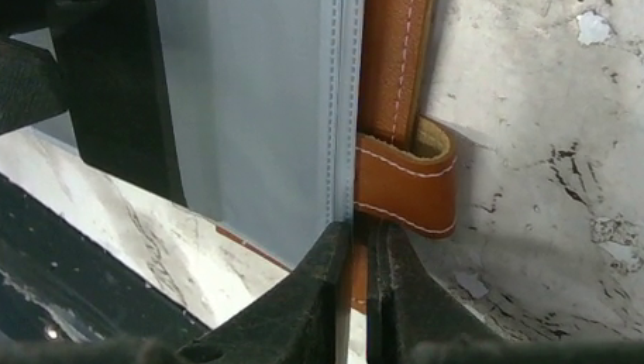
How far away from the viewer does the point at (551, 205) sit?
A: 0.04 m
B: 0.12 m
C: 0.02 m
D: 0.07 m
B: 0.12 m
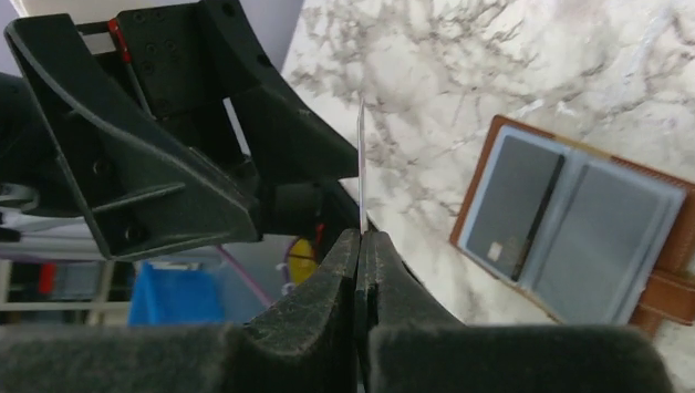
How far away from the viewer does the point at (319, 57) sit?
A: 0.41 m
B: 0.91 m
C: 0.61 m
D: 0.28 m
C: 0.61 m
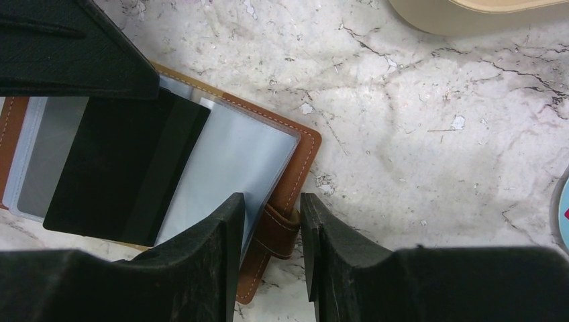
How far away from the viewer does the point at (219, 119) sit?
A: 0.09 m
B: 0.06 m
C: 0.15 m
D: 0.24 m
C: 0.15 m
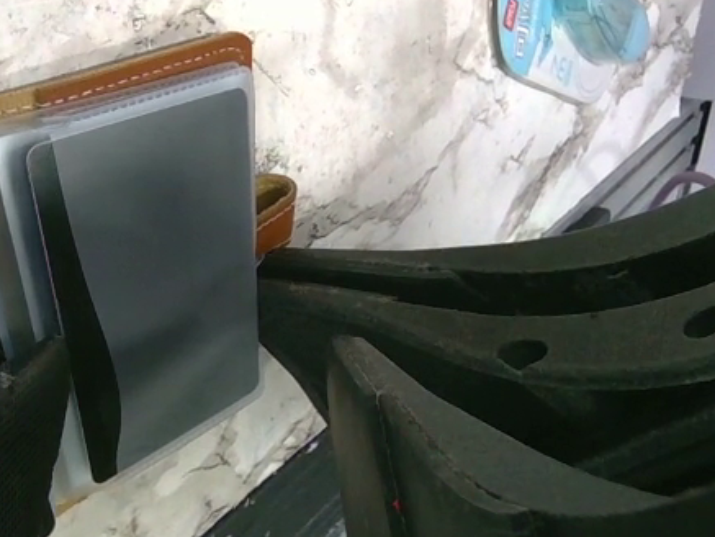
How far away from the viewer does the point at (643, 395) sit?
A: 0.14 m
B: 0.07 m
A: 0.14 m
